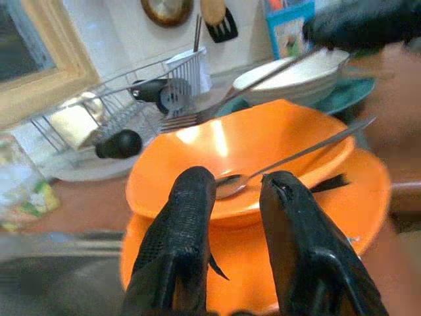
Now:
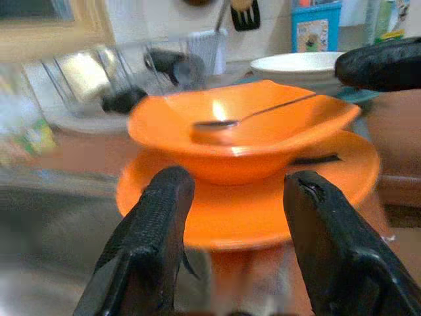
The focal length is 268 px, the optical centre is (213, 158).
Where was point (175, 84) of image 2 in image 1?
[165, 112]
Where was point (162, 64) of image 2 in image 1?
[149, 94]
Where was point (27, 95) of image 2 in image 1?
[21, 159]
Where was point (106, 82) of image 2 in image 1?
[96, 127]
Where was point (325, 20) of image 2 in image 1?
[301, 19]
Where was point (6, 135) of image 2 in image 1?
[10, 205]
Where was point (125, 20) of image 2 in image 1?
[105, 55]
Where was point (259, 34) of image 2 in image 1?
[239, 41]
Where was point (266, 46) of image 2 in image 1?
[247, 52]
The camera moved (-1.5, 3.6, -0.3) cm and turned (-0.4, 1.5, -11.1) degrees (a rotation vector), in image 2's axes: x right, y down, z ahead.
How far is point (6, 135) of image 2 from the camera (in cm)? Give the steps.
In image 1: (10, 205)
Lens distortion: small
Without the rotation = (10, 205) rotated by (0.4, -1.5, 11.1) degrees = (-6, 163)
Shift in y = 163 - 135 = 28 px
Pixels from centre = 163 - 158 = 5 px
Depth = (focal length * move down - pixels from centre * move ahead) / shift = (268 * 3.6 - 5 * (-0.3)) / 28 = (964.8 - (-1.5)) / 28 = 966.3 / 28 = 34.5 cm
